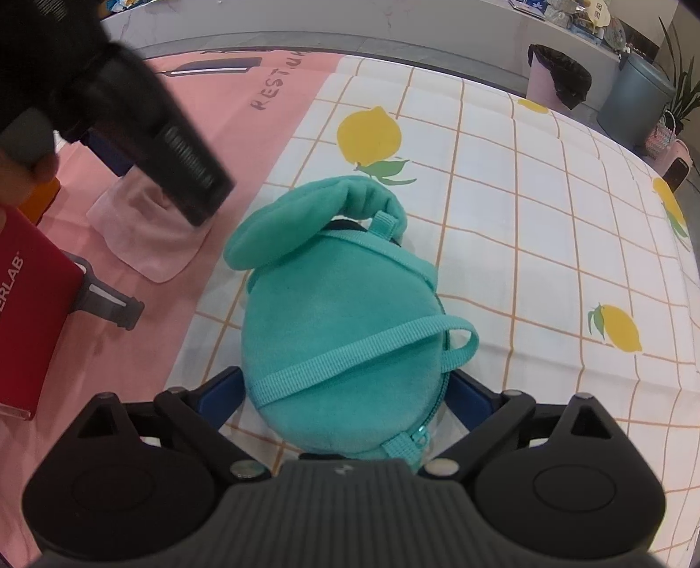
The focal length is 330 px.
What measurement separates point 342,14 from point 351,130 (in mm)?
1354

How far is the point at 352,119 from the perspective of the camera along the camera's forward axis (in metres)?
0.235

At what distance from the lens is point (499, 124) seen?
0.241 metres

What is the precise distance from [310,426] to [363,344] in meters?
0.035

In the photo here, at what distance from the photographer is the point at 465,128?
9.28 inches

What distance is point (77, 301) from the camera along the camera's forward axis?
0.552 feet

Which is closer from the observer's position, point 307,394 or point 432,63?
point 307,394

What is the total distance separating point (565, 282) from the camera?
0.586 feet

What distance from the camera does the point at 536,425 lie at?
0.264 ft

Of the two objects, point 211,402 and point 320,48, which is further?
point 320,48

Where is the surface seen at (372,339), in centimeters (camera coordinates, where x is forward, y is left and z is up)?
(11.1, -0.8, -1.9)

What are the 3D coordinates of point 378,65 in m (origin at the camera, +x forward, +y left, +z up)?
(0.268, -0.028, 0.210)

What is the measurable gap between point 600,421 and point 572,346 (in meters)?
0.112

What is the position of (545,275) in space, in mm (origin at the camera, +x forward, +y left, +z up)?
(181, -122, 6)

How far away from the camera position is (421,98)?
0.815 ft

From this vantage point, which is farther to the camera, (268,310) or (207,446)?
(268,310)

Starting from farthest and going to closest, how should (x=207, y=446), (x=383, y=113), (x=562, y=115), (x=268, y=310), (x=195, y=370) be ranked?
(x=562, y=115) → (x=383, y=113) → (x=195, y=370) → (x=268, y=310) → (x=207, y=446)

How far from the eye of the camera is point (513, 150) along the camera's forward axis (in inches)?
9.00

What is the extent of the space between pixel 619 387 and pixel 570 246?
0.332 feet

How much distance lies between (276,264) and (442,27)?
1.437 metres

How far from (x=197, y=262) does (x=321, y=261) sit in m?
0.093

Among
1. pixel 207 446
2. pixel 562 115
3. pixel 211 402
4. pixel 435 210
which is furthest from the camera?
pixel 562 115

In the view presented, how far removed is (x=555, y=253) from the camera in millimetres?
188
